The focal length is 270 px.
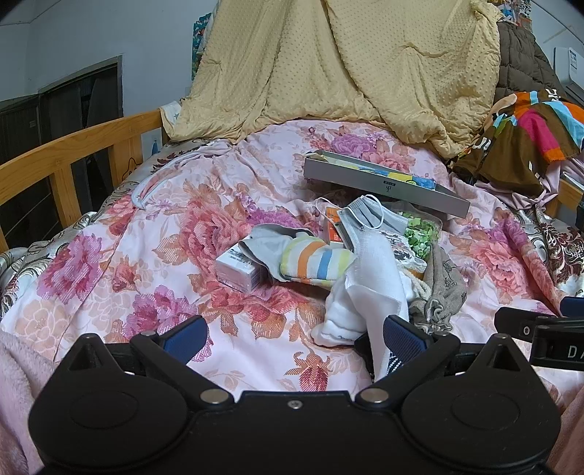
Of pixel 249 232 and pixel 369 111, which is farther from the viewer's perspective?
pixel 369 111

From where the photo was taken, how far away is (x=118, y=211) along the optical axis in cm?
32.0

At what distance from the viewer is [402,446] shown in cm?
4.1

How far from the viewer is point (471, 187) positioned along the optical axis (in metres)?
0.592

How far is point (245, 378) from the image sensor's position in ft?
0.723

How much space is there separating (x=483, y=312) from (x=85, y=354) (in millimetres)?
431

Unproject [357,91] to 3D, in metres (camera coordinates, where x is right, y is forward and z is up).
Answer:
(0.217, 0.818, 0.559)

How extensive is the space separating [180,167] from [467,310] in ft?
1.832

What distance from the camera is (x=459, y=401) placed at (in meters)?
0.050

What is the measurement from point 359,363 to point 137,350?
0.209 meters

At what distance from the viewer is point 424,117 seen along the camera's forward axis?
2.288ft

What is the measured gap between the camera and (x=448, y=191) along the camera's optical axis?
600 millimetres

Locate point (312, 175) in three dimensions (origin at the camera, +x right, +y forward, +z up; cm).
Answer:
(3.3, 51.6, 14.8)

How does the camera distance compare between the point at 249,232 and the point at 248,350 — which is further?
the point at 249,232

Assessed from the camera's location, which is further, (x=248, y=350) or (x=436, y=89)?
(x=436, y=89)

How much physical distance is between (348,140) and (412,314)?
0.631 m

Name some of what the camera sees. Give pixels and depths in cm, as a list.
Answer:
- white cloth (369, 292): 21.3 cm

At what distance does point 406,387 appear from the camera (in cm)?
6.2
